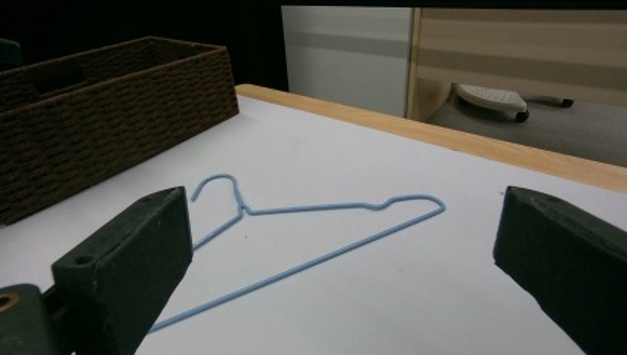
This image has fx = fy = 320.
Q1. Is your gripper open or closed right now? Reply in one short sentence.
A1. My gripper is open.

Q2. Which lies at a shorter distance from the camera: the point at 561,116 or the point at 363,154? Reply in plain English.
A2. The point at 363,154 is nearer the lens.

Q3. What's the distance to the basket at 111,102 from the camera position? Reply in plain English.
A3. It's roughly 16.7in from the lens.

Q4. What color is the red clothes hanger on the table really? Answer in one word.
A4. Blue

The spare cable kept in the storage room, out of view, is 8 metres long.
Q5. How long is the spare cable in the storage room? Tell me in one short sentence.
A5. The spare cable is 8 metres long.

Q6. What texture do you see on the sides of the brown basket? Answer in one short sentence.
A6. The sides of the basket have a woven texture.

